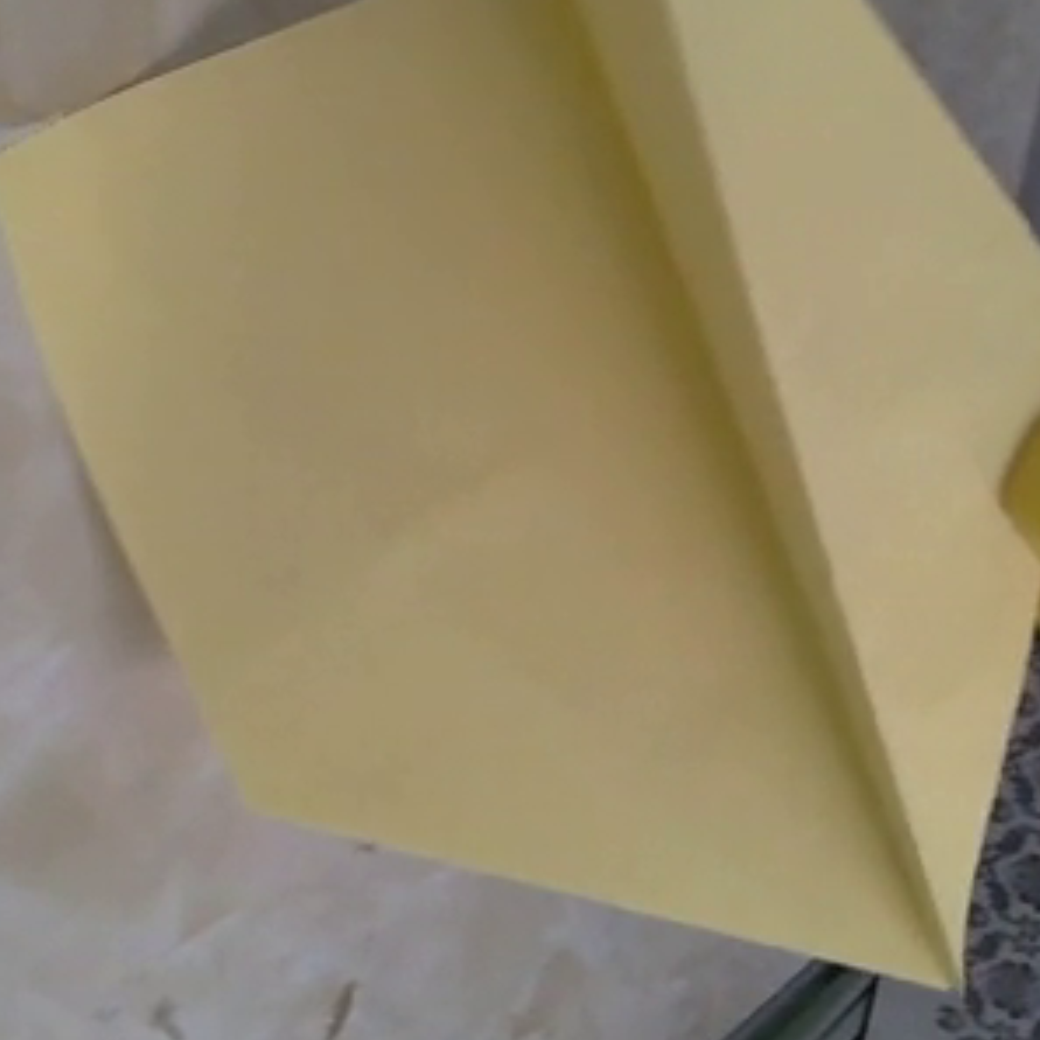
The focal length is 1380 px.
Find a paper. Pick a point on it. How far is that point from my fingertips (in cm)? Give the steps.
Where the fingertips would meet: at (458, 888), depth: about 9.4 cm
Paper: at (551, 337), depth: about 18.4 cm
Forward = object depth - fingertip depth = 18.4 - 9.4 = 9.0 cm
Right of the fingertips: about 1.3 cm
Down from the fingertips: about -4.1 cm
Straight-line distance = sqrt(forward^2 + right^2 + down^2) = sqrt(9.0^2 + 1.3^2 + (-4.1)^2) = 10.0 cm
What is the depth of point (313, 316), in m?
0.192
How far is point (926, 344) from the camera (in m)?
0.175
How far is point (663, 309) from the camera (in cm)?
17.9
